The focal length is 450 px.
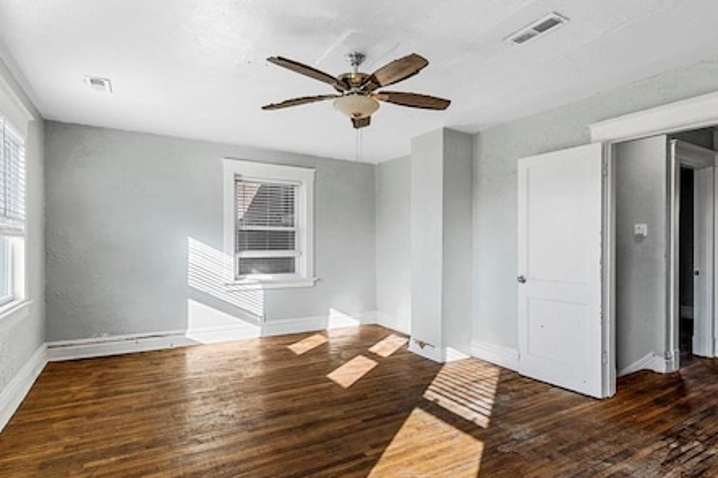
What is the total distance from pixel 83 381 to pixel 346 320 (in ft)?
10.4

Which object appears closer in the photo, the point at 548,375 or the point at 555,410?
the point at 555,410

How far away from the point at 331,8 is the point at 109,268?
4.13 meters

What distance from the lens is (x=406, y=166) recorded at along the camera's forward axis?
6.12 metres

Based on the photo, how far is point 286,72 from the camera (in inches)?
127

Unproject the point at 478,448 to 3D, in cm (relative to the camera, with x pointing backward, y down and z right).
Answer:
(-268, 126, 74)

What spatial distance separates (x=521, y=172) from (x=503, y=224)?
0.60 metres

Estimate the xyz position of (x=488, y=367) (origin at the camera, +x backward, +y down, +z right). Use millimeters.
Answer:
(-4366, 1269, 1309)

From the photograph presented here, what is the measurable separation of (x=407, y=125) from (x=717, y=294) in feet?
11.9

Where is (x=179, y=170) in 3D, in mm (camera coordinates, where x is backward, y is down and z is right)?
(-5557, -804, -2049)

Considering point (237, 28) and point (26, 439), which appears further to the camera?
point (26, 439)

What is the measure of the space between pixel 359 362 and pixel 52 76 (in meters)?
3.53

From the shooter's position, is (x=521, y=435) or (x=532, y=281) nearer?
(x=521, y=435)

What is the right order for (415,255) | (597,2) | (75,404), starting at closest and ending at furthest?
1. (597,2)
2. (75,404)
3. (415,255)

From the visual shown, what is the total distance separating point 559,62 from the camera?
2.86 metres

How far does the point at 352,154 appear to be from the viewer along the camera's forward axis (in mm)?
6211

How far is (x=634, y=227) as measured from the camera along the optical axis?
159 inches

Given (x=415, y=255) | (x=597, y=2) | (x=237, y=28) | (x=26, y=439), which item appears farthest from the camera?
(x=415, y=255)

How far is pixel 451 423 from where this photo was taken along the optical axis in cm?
307

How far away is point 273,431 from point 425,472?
3.71 ft

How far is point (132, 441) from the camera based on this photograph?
3.06 metres

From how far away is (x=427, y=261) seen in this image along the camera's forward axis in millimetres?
4806

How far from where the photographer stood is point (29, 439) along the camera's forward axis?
10.3ft
